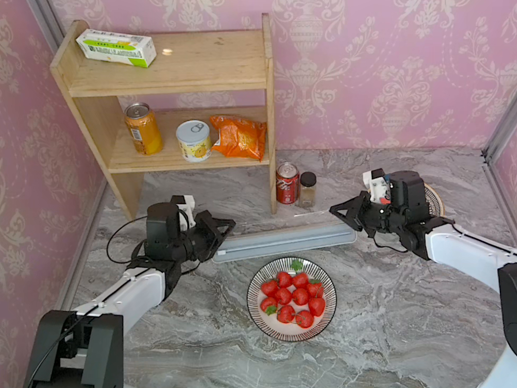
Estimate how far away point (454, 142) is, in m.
1.25
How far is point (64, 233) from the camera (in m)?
1.01
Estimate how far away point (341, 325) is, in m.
0.89
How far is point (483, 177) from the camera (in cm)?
118.2
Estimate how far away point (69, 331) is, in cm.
48.5
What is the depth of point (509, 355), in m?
0.56
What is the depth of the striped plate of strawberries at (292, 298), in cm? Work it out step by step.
Physical span ≈ 20.6 cm
Edge pixels: (247, 298), (338, 298)
Span in the image = 338 - 247 = 91 px
Focal length ≈ 390 px
Depth = focal length × physical span / span in the image = 390 × 20.6 / 91 = 88.3 cm
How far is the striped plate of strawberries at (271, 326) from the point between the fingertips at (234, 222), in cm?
24.2
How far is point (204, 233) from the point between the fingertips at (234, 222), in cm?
10.5
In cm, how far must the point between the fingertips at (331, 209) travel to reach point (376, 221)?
13.1
